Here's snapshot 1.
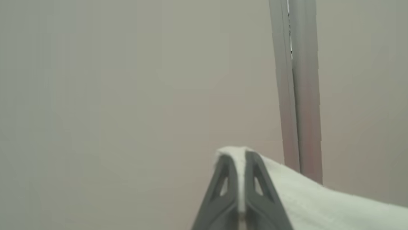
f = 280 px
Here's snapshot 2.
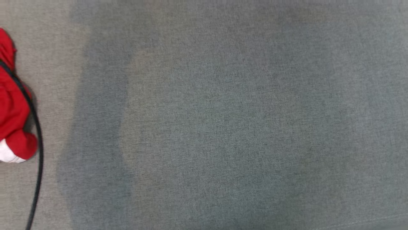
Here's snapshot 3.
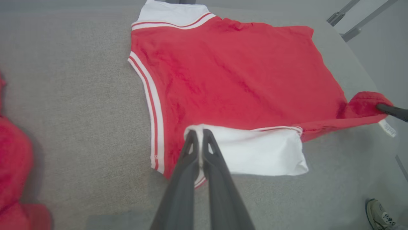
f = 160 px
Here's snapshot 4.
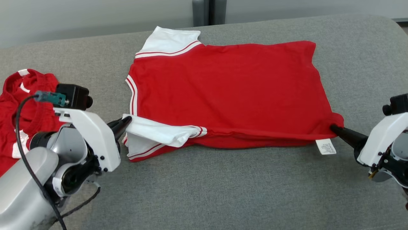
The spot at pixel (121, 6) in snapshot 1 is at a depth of 317 mm.
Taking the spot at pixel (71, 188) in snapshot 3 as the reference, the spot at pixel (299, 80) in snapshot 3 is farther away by 158 mm.
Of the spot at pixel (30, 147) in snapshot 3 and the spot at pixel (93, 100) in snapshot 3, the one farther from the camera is the spot at pixel (93, 100) in snapshot 3.
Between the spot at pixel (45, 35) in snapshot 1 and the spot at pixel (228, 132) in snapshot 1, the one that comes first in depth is the spot at pixel (45, 35) in snapshot 1.
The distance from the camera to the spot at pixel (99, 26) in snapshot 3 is 224 mm.
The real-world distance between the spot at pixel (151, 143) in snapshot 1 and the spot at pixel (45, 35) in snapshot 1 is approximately 154 mm.
